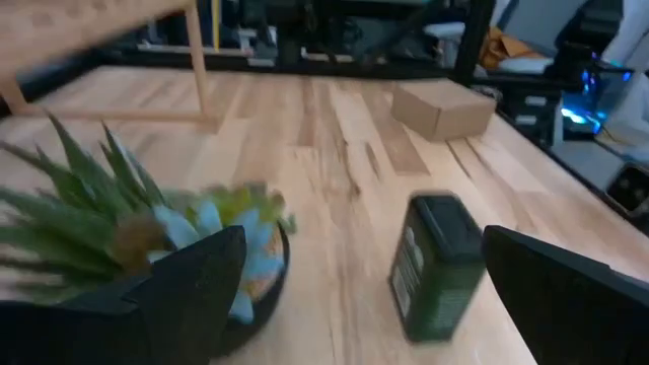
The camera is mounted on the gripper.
Would the potted green plant be right of centre in a horizontally flipped copy of this image?
yes
After a vertical flip (top swapped with bottom), which half of the image would the potted green plant be in, left or right?
left
